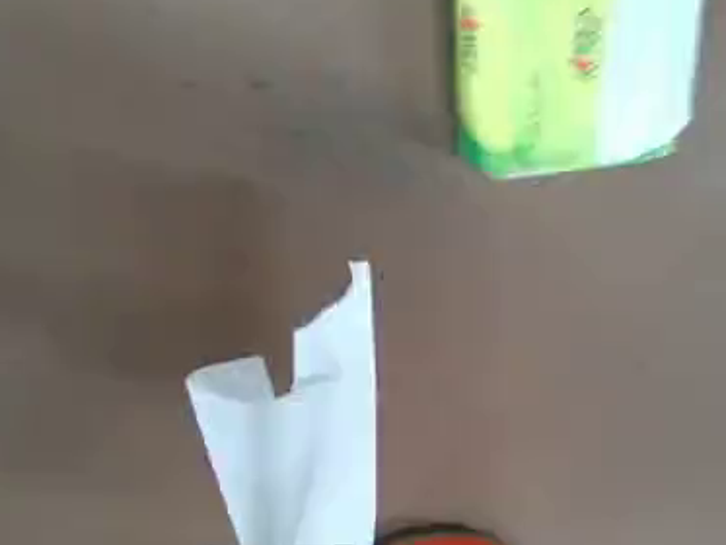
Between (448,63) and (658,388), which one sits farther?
(658,388)

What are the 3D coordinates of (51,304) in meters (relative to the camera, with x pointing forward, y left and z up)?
(0.404, 0.170, -0.018)

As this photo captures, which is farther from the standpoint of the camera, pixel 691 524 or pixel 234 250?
pixel 691 524

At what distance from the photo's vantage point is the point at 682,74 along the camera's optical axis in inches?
15.08

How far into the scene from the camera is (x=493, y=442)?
51.6 centimetres

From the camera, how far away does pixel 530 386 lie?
0.505 metres

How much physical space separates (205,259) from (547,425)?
266 mm

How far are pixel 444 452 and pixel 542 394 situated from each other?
77 millimetres

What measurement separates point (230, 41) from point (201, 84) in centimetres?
2.5

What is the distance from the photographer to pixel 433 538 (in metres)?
0.521

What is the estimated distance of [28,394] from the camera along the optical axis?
0.420 metres

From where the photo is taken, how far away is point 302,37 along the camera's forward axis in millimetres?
385

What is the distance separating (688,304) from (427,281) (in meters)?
0.187

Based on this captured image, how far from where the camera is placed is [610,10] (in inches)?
13.61

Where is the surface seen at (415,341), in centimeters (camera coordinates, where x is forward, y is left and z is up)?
(46.9, -3.2, -4.4)

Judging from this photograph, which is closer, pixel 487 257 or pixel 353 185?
pixel 353 185

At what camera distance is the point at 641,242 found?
0.481 meters

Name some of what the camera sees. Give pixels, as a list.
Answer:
- tissue (292, 442)
